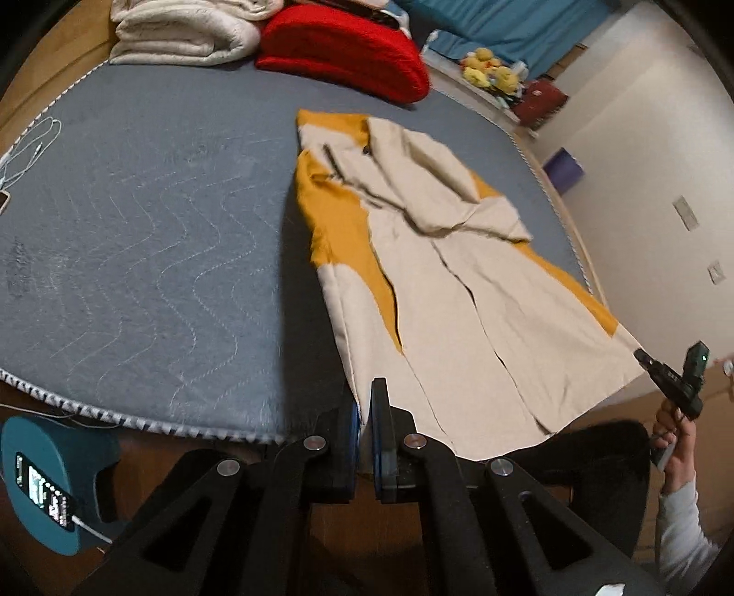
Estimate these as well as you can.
In camera coordinates, the spot at (305, 477) has a depth of 64 mm.
From the viewpoint of this photo, the spot at (587, 243) is 1224 mm away.
The straight-line distance between the spot at (237, 87) and the spot at (587, 243) is 1777 mm.
Looking through the camera, the spot at (306, 366) is about 311 mm away.
Comparing the spot at (176, 184) and the spot at (164, 378), the more distant object is the spot at (176, 184).
